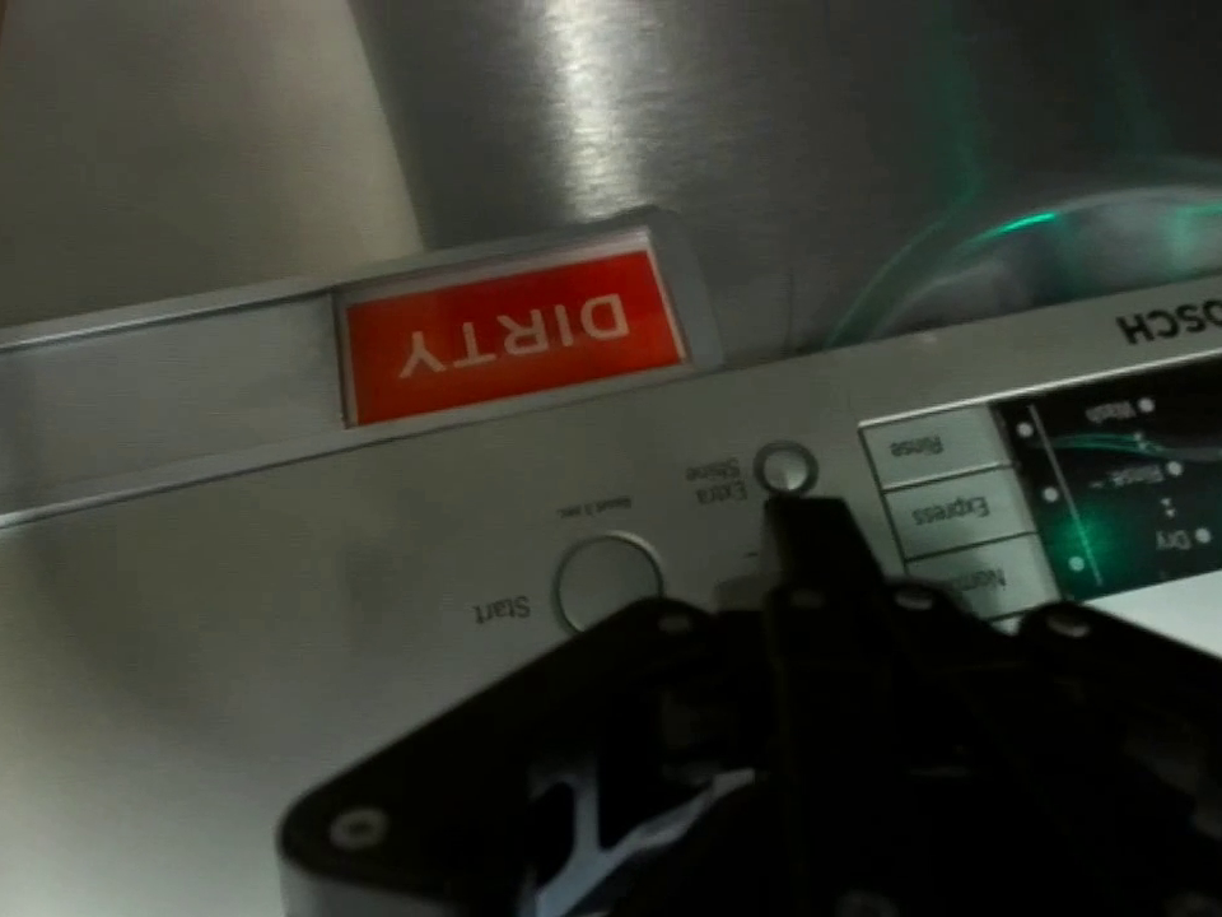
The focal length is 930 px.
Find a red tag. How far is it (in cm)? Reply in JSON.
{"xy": [544, 329], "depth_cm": 22.1}
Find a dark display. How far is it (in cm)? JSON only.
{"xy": [1206, 466], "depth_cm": 19.9}
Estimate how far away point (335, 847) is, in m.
0.082
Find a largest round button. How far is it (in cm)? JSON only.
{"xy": [606, 568], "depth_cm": 18.8}
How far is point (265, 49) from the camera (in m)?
0.276
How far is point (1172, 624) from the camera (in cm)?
18.6
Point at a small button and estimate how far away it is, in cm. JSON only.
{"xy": [962, 511], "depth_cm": 19.2}
